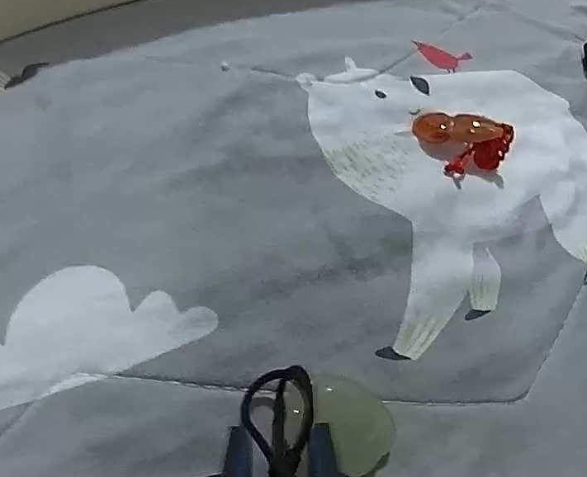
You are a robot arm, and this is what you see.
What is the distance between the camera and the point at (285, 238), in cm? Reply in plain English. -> The camera sees the point at (285, 238) at a depth of 15.9 centimetres.
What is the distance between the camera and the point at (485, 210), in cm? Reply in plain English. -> The z-distance from the camera to the point at (485, 210) is 18.3 centimetres.
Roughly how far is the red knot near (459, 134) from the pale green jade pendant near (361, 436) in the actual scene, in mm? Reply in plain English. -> The pale green jade pendant near (361, 436) lies at a distance from the red knot near (459, 134) of about 121 millimetres.
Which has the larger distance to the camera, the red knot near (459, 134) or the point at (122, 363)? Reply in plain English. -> Of the red knot near (459, 134) and the point at (122, 363), the one with the larger depth is the red knot near (459, 134).
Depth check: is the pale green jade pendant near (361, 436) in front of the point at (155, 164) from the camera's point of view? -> yes
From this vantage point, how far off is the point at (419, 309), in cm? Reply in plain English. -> In camera coordinates, the point at (419, 309) has a depth of 15.8 centimetres.
